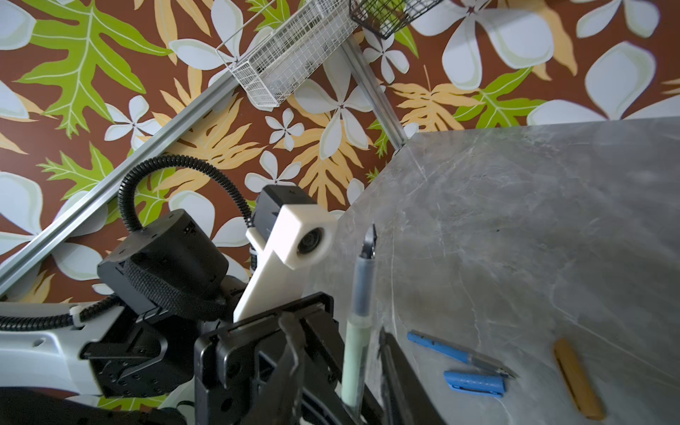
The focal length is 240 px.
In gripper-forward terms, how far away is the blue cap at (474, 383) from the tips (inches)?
3.3in
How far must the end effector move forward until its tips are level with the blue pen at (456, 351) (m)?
0.117m
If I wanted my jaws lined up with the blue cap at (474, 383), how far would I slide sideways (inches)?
5.6in right
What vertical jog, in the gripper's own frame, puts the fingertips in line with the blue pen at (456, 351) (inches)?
6.9in down
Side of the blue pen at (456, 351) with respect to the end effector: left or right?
right
